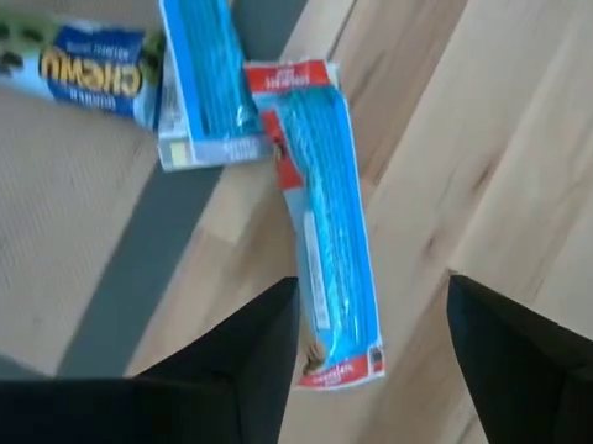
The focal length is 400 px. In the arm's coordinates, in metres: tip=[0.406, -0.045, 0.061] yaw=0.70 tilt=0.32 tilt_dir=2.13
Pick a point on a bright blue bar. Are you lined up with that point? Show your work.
Bright blue bar: pixel (329, 267)
Going straight down, the gripper lands at: (357, 265)
Offset right in the image ~ -0.011 m
Offset up in the image ~ 0.000 m
Image right, in the arm's axes = (cos(yaw), sin(yaw)) = (cos(0.70), sin(0.70)) = (0.765, 0.644)
Image up, in the arm's axes = (-sin(yaw), cos(yaw)) = (-0.644, 0.765)
Move = offset right * image right + offset up * image up = -0.011 * (0.765, 0.644) + 0.000 * (-0.644, 0.765) = (-0.008, -0.007) m
Target = tip + move = (0.406, -0.045) + (-0.008, -0.007) = (0.398, -0.052) m
Length of the move = sqrt((-0.008)**2 + (-0.007)**2) = 0.011 m
Lined up (within 0.02 m)? 0.011 < 0.02, so yes
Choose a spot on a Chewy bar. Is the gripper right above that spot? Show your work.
Chewy bar: pixel (52, 68)
Going straight down, the gripper lands at: (357, 265)
Offset right in the image ~ -0.113 m
Offset up in the image ~ 0.074 m
Image right, in the arm's axes = (cos(yaw), sin(yaw)) = (cos(0.70), sin(0.70)) = (0.765, 0.644)
Image up, in the arm's axes = (-sin(yaw), cos(yaw)) = (-0.644, 0.765)
Move = offset right * image right + offset up * image up = -0.113 * (0.765, 0.644) + 0.074 * (-0.644, 0.765) = (-0.134, -0.016) m
Target = tip + move = (0.406, -0.045) + (-0.134, -0.016) = (0.272, -0.061) m
Length of the move = sqrt((-0.134)**2 + (-0.016)**2) = 0.135 m
Lined up (within 0.02 m)? 0.135 >= 0.02, so no
